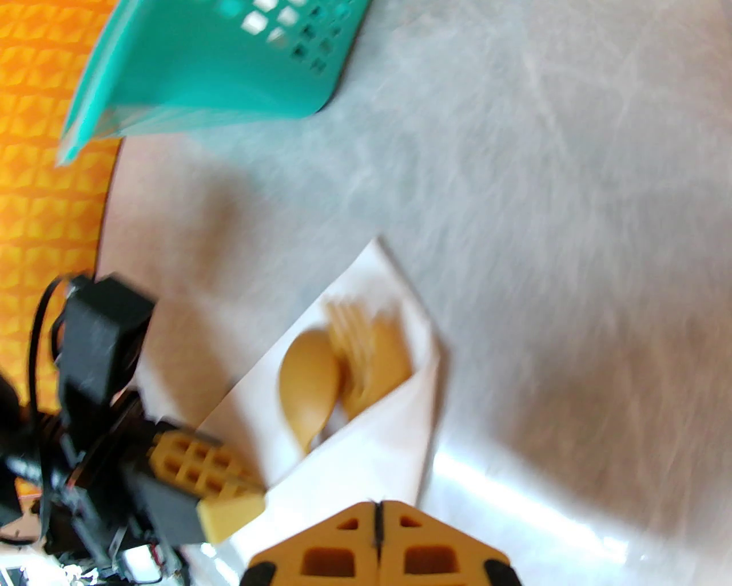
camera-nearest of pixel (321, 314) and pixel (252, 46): pixel (252, 46)
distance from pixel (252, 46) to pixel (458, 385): 13.1 cm
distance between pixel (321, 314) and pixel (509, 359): 7.8 cm
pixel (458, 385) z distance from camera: 12.0 cm
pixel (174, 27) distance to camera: 6.8 cm
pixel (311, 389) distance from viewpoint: 14.0 cm
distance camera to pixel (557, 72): 9.4 cm
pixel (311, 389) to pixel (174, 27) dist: 13.1 cm
